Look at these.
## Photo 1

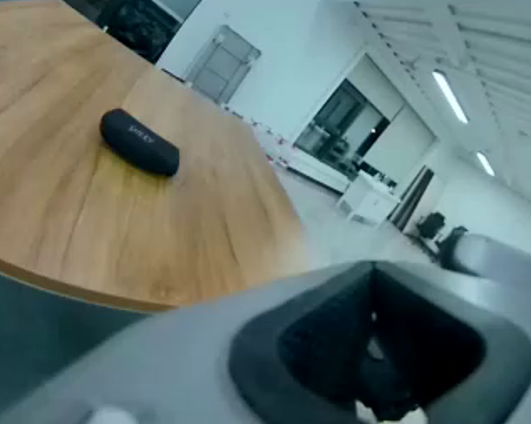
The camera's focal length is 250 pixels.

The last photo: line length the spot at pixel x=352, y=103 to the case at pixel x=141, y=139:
4.23 m
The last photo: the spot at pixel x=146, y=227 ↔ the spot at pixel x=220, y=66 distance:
3.24 m
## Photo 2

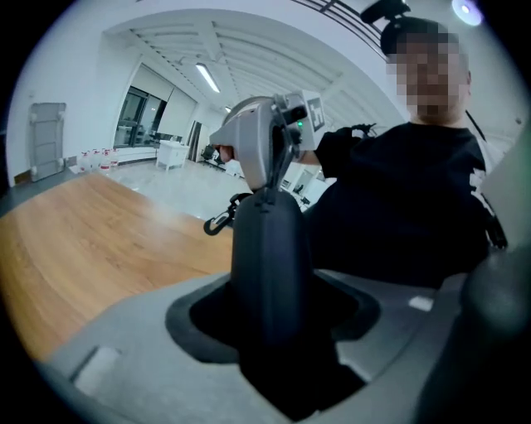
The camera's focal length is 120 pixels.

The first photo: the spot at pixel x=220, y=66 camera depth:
3.02 m
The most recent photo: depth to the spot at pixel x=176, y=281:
0.27 m
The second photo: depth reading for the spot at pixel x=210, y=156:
4.68 m
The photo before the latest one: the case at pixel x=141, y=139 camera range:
0.46 m
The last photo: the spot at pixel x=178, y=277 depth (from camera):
0.28 m
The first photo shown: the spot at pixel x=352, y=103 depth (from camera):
3.93 m
